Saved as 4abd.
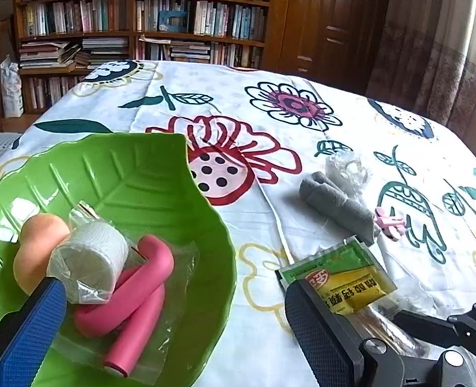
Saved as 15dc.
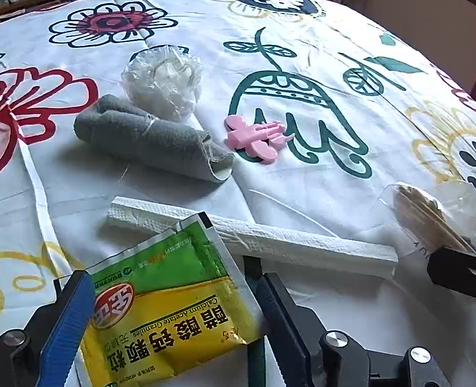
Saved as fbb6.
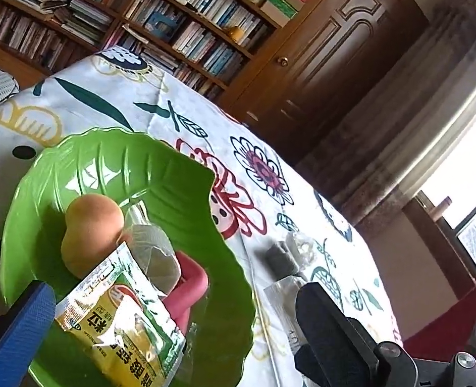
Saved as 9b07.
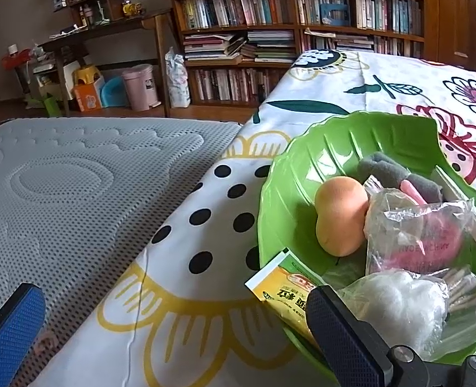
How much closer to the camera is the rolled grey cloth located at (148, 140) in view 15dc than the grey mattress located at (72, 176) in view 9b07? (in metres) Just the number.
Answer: 0.75
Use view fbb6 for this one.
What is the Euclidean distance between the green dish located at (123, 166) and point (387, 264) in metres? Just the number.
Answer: 1.67
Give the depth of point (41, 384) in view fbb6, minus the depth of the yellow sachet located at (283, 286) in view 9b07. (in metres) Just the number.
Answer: -0.06
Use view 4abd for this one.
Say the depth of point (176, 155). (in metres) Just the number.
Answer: 0.25
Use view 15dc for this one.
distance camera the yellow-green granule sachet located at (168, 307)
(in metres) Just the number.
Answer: 0.11
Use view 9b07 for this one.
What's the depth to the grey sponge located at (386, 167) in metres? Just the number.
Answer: 0.23
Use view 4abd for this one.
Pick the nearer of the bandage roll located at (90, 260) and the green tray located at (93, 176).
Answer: bandage roll
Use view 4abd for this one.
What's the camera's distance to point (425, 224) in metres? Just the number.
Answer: 0.30
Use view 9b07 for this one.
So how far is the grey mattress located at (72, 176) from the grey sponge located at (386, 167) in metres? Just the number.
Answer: 0.93
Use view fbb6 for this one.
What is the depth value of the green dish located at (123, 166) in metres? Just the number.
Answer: 0.25
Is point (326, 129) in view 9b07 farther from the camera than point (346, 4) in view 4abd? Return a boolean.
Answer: False
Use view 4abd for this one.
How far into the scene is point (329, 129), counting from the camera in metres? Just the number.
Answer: 0.42
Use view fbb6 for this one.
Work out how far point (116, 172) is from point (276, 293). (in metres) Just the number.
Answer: 0.21
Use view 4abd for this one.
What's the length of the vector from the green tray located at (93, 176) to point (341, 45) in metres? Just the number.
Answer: 2.13
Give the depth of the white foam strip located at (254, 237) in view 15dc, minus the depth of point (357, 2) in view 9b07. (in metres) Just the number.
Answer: -1.31
